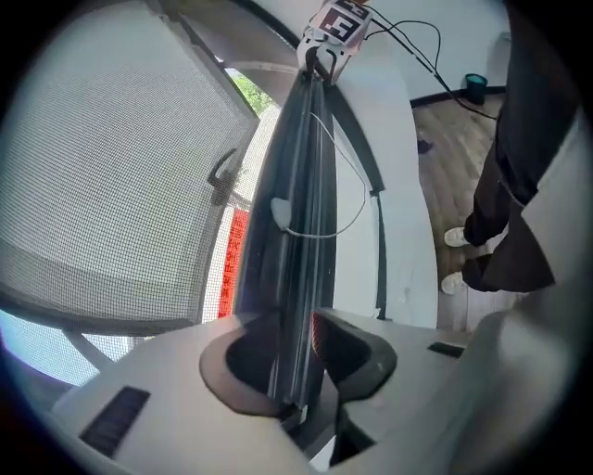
<question>Range to the point at (172, 242)? Answer in centimeters.</question>
<answer>Looking through the camera, the point at (172, 242) is about 27.3 cm away.</answer>
<question>Less than 10 cm from the camera: is that where the point at (190, 229) is?</question>
<answer>no</answer>
<question>Looking at this photo, what's the depth of the point at (175, 198)? Answer in centimeters.</question>
<answer>The point at (175, 198) sits 27.6 cm from the camera.</answer>
<question>Tell me how far into the scene the point at (419, 193) sits, measured from the camera. Answer in centimeters.</question>
<answer>The point at (419, 193) appears at a camera distance of 75.9 cm.</answer>
<question>Figure out the depth difference between the point at (374, 212) and the closer point at (220, 208)
Answer in centimeters.</question>
<answer>The depth gap between the point at (220, 208) and the farther point at (374, 212) is 53.1 cm.</answer>
